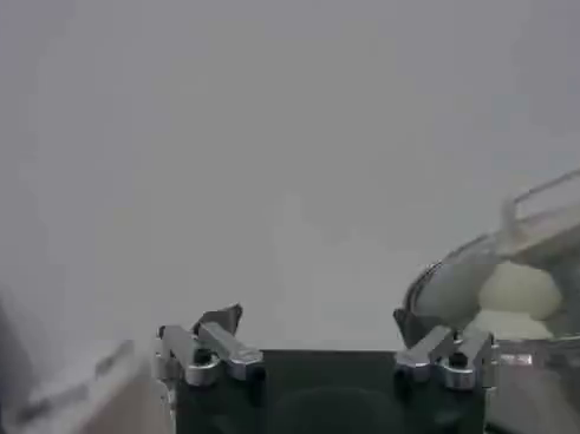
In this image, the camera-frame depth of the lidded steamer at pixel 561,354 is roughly 199 millimeters.
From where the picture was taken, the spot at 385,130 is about 666 millimeters away.
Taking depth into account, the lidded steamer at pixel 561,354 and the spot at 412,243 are 481 millimeters apart.
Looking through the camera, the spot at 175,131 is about 711 millimeters away.
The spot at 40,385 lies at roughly 665 millimeters from the camera.
